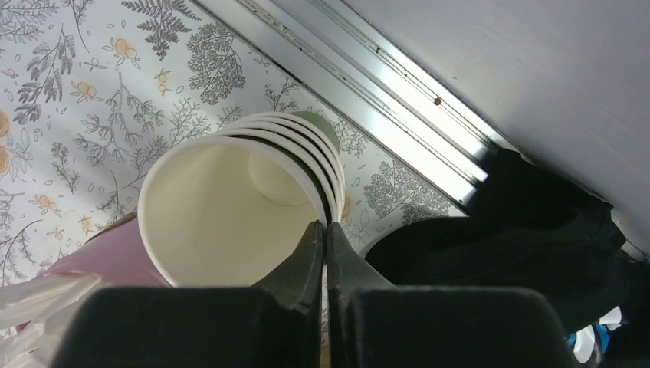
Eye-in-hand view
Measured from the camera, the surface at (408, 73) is 11.9 in away.
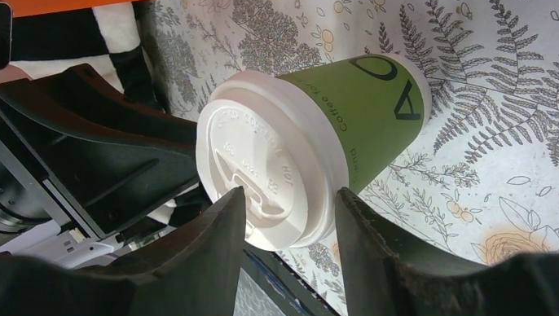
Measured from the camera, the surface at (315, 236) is 6.3 in away.
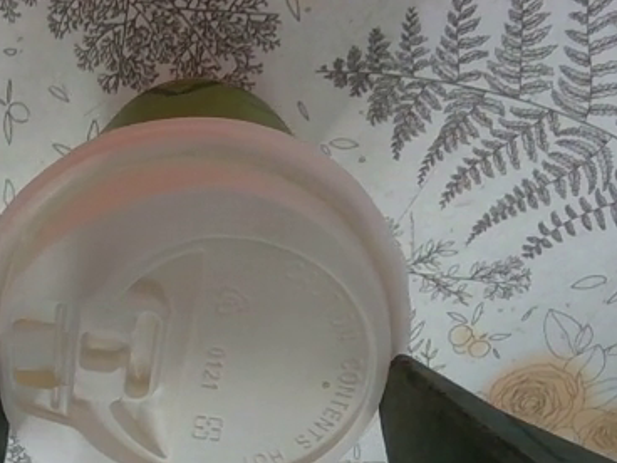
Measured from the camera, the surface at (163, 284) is 5.0 in away.
